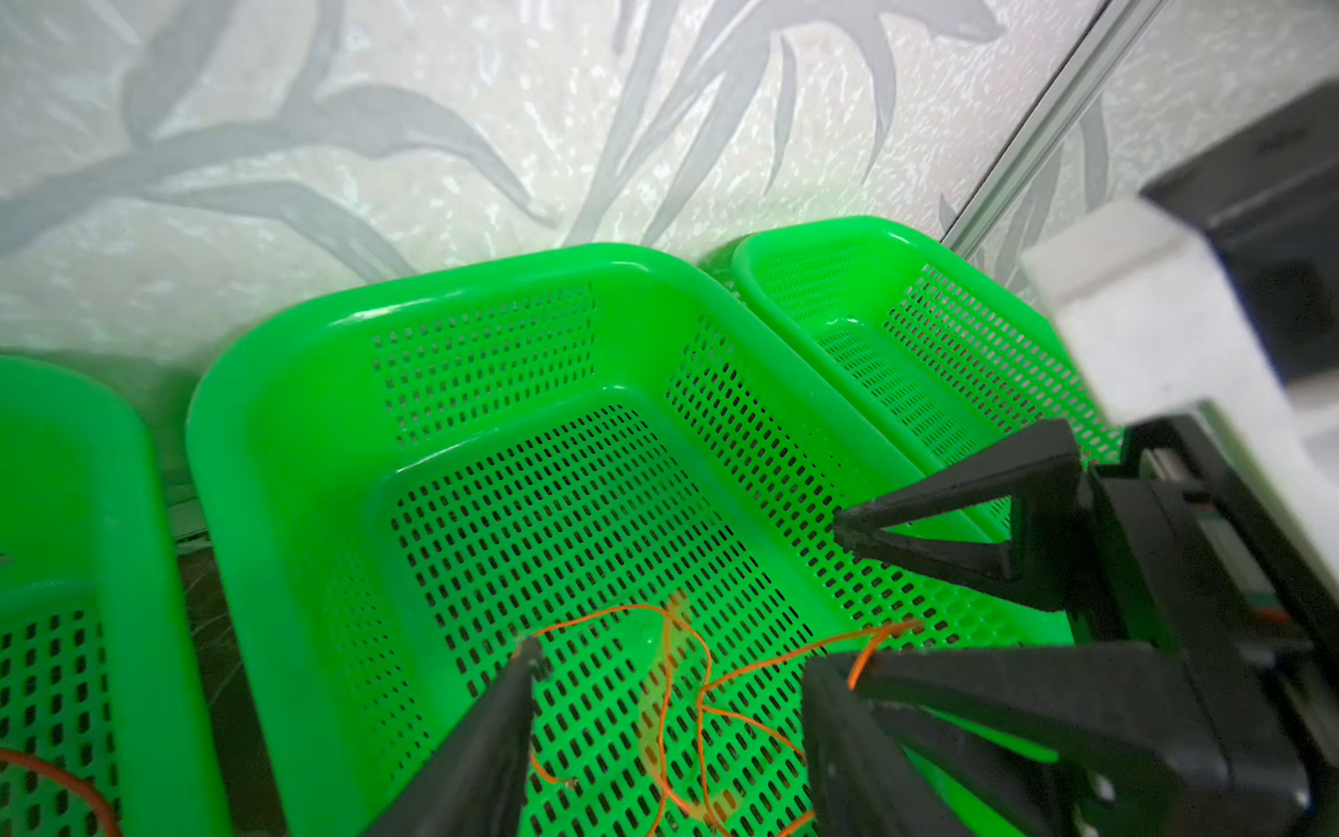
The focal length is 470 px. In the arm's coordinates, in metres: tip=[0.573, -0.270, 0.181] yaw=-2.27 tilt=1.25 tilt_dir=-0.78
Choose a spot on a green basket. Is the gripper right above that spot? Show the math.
Green basket: at (150, 739)
Going straight down, the gripper lands at: (575, 804)
Gap right in the picture ≈ -0.114 m
Gap up in the picture ≈ -0.001 m
Picture right, in the arm's axes = (cos(yaw), sin(yaw)) = (cos(-2.27), sin(-2.27)) = (-0.644, -0.765)
Picture up, in the arm's axes = (-sin(yaw), cos(yaw)) = (0.765, -0.644)
Move = gap right * picture right + gap up * picture up = -0.114 * (-0.644, -0.765) + (-0.001) * (0.765, -0.644) = (0.073, 0.088) m
New position = tip + move = (0.573, -0.270) + (0.073, 0.088) = (0.646, -0.182) m
Length of the move = sqrt(0.073^2 + 0.088^2) = 0.114 m
Lined up (within 0.02 m)? 0.114 >= 0.02, so no
